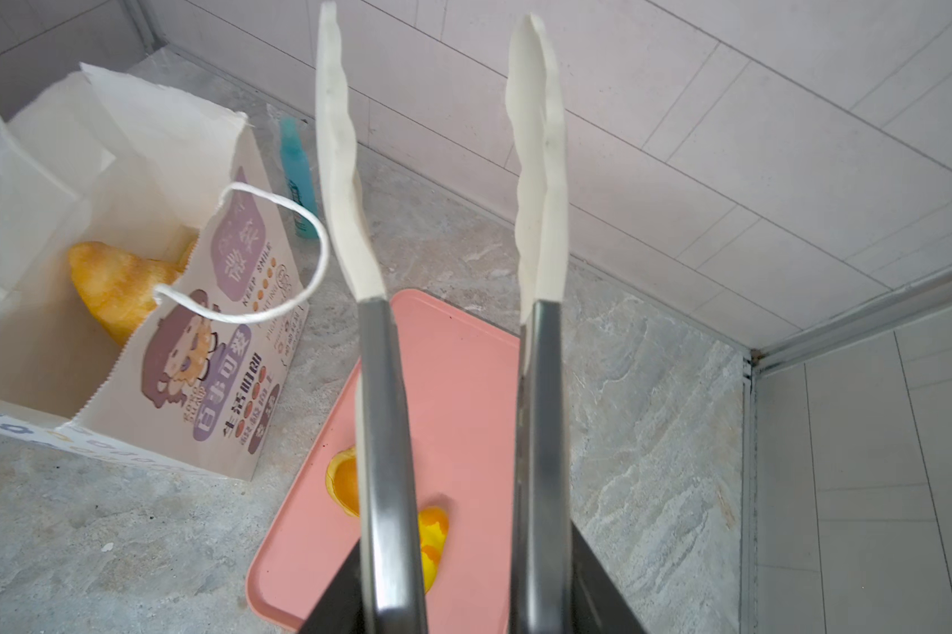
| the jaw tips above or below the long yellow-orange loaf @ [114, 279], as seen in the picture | Below. |
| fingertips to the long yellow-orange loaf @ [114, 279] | 0.320 m. |
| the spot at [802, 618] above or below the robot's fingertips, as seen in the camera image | Below. |
